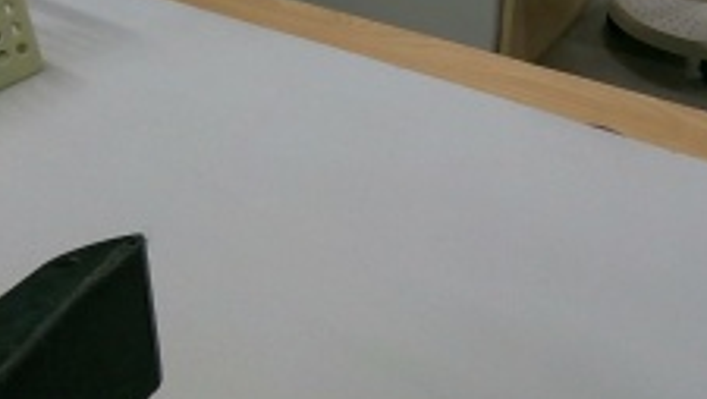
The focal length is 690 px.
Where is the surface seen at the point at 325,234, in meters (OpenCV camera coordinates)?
(-0.014, 0.018, 0.360)

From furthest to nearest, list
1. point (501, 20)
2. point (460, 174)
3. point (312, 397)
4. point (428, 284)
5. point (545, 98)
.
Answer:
point (501, 20)
point (545, 98)
point (460, 174)
point (428, 284)
point (312, 397)

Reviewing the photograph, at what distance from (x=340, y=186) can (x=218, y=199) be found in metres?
0.068

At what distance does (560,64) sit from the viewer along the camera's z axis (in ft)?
5.839

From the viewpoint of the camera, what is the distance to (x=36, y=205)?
39.0 centimetres

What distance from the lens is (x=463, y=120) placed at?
44.2 cm

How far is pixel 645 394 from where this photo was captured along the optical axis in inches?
10.57

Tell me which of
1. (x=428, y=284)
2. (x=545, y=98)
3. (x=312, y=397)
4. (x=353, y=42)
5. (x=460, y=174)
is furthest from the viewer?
(x=353, y=42)

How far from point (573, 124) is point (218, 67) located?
0.848ft

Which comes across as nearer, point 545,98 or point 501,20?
point 545,98

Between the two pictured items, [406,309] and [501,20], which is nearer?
[406,309]

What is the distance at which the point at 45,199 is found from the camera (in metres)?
0.395

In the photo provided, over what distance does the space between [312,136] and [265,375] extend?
0.605ft

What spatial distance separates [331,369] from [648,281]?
0.158 meters

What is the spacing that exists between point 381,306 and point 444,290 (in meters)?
0.031

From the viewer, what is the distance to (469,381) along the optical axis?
0.280m

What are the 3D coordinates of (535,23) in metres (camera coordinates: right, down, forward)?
(0.461, -0.444, 1.698)

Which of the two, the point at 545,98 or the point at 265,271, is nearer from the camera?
the point at 265,271

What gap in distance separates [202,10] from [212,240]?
0.304m

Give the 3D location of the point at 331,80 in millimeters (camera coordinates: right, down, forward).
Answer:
(-15, -85, 493)

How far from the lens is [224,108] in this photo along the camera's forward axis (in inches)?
18.38

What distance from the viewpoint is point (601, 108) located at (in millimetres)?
483

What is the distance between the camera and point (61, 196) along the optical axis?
15.60 inches
